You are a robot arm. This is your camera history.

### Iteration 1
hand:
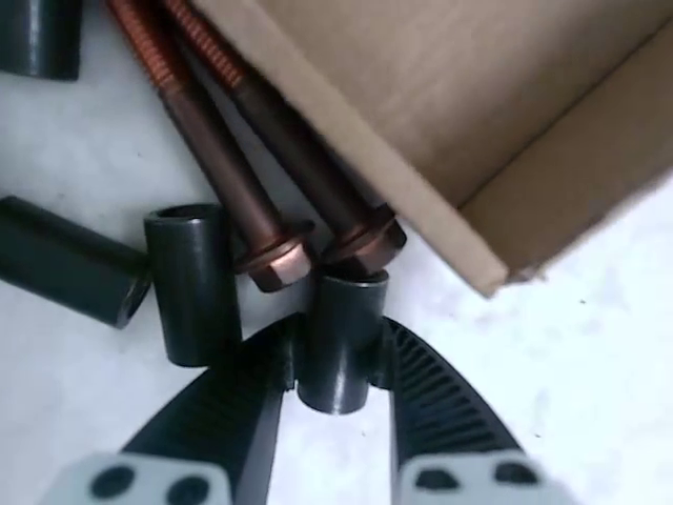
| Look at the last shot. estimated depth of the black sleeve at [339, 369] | 11 cm |
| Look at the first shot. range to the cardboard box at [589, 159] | 9 cm |

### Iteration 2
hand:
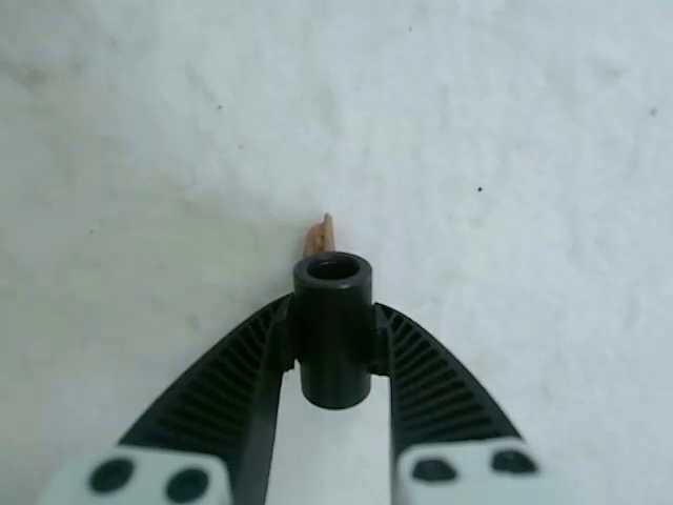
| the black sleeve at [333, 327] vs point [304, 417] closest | the black sleeve at [333, 327] |

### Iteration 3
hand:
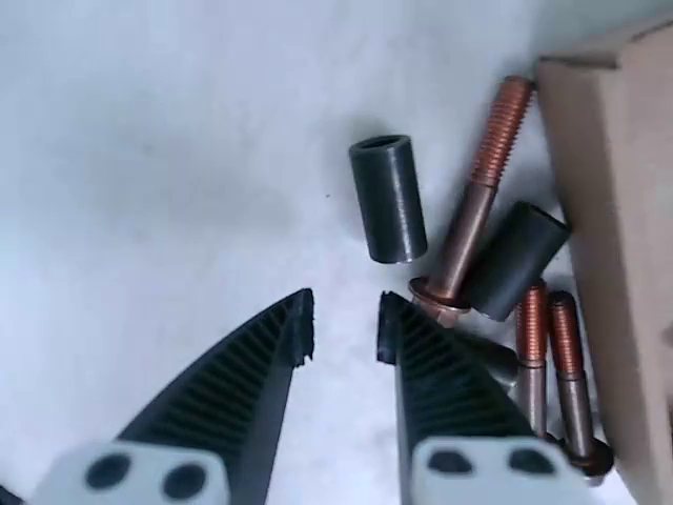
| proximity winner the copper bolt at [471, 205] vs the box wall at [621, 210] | the box wall |
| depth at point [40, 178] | 14 cm |
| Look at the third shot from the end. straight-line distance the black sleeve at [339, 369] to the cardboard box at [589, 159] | 7 cm |
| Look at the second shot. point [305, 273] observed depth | 12 cm |
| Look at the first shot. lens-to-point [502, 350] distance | 12 cm |
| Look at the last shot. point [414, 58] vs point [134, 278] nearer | point [414, 58] |
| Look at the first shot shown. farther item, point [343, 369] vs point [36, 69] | point [343, 369] |
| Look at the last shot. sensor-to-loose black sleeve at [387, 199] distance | 14 cm |
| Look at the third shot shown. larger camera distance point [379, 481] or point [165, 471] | point [379, 481] |
